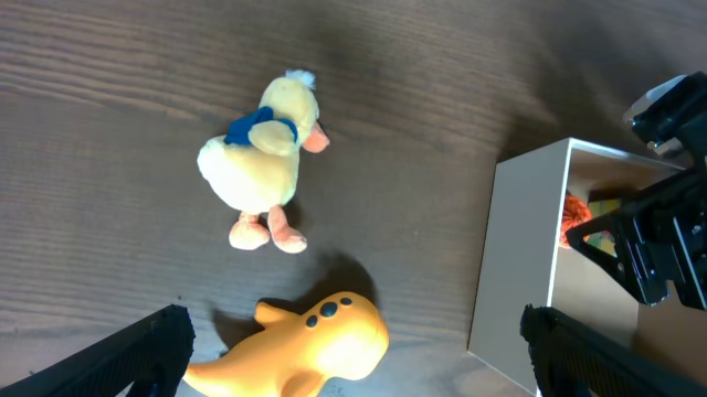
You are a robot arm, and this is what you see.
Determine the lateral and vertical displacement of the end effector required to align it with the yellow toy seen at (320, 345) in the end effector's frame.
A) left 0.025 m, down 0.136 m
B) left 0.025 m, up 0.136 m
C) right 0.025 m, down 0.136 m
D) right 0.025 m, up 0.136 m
A
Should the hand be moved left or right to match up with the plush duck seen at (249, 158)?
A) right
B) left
B
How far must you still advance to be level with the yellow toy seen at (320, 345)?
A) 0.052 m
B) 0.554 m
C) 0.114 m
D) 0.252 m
C
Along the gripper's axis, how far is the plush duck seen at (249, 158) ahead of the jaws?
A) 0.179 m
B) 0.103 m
A
